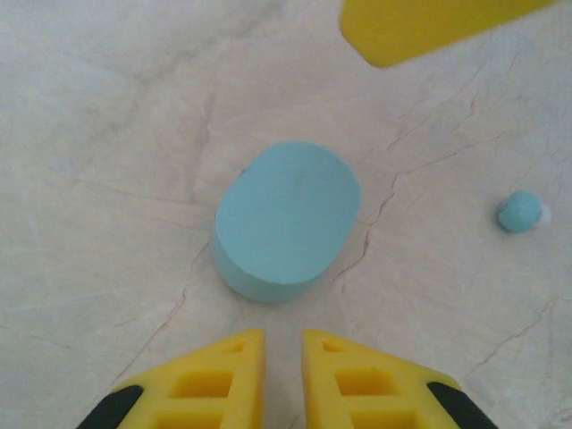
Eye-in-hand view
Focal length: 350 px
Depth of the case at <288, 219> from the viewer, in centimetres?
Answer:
11.0 cm
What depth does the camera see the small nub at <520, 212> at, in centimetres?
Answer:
15.9 cm
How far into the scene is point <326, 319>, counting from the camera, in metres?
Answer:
0.121 m
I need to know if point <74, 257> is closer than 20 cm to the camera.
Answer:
yes
